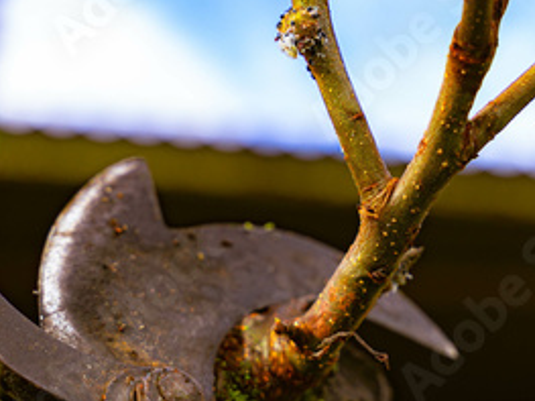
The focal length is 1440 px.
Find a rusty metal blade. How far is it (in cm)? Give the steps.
Pixel: (177, 277)
Edge pixels: (43, 261), (450, 342)
Apparent size = sqrt((450 - 43)**2 + (342 - 261)**2) = 415 px
Actual size ~ 7.5 cm
Depth = focal length * actual size / apparent size = 1440 * 7.5 / 415 = 26.0 cm
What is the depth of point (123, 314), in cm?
24.7
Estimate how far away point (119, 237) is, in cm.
26.0
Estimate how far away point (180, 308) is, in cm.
25.6
